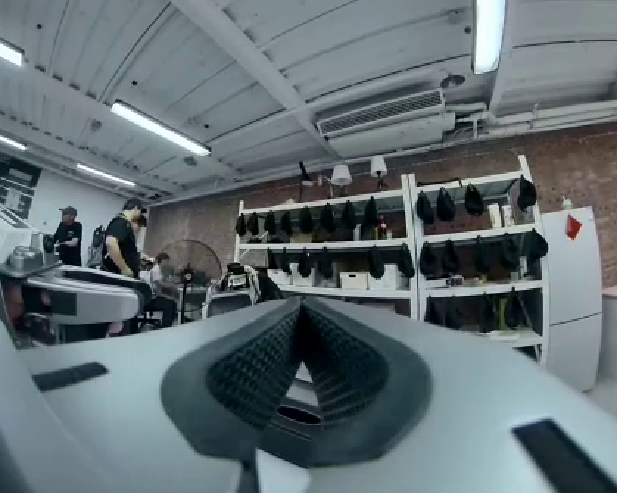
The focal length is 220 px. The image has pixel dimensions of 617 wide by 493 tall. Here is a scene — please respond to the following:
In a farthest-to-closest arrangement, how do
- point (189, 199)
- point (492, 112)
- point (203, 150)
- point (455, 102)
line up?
point (189, 199)
point (203, 150)
point (455, 102)
point (492, 112)

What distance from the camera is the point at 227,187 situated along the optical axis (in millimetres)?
4014

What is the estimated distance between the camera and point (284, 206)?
2.49 meters

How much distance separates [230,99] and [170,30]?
0.99m

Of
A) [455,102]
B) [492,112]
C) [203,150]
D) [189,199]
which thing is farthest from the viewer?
[189,199]

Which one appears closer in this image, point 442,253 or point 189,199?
point 442,253

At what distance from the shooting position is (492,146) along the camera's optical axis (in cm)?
194.5

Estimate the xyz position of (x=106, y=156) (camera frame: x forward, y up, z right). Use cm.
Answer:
(328.0, 157.7, -411.6)

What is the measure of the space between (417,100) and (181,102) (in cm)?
259.9

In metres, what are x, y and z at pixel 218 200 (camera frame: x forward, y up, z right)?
(4.198, 0.867, -1.812)

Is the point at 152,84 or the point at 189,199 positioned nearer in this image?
the point at 152,84

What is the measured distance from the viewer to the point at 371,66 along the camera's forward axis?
154.9 centimetres

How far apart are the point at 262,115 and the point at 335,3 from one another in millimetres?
1578

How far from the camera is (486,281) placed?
1695 millimetres

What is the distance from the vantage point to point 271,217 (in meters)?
2.55

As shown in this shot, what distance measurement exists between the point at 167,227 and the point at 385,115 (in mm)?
5571

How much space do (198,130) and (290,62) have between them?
178.3 cm

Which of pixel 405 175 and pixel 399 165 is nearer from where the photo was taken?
pixel 405 175

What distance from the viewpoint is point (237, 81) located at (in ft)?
5.75

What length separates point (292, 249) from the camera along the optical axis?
2.42 meters

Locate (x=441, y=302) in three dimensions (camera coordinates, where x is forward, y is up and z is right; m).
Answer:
(1.656, -0.481, 1.040)

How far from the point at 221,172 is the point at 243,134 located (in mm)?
1353

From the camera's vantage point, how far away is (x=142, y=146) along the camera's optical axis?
9.754ft
